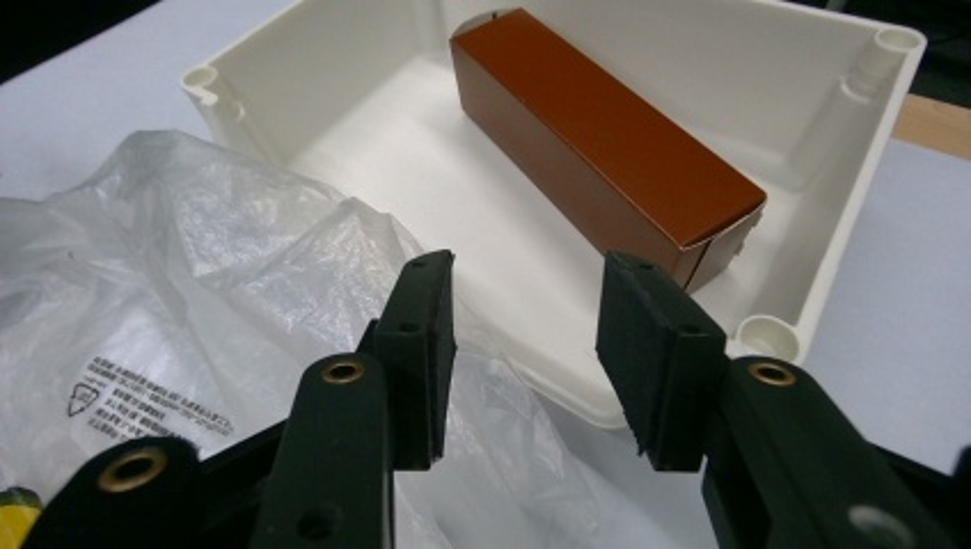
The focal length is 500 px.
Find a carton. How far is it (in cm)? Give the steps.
Position in the image: (596, 138)
Edges: (552, 201), (633, 93)
Size in pixels = √((633 − 552)² + (201 − 93)²) = 135 px
Physical size ≈ 6.7 cm
Distance from the camera = focal length × physical size ÷ size in pixels = 500 × 6.7 ÷ 135 = 24.8 cm
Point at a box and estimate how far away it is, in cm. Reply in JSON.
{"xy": [841, 245], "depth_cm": 15.8}
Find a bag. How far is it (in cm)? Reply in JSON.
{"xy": [195, 275], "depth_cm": 18.6}
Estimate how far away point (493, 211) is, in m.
0.28
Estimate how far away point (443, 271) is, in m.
0.10
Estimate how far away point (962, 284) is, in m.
0.23
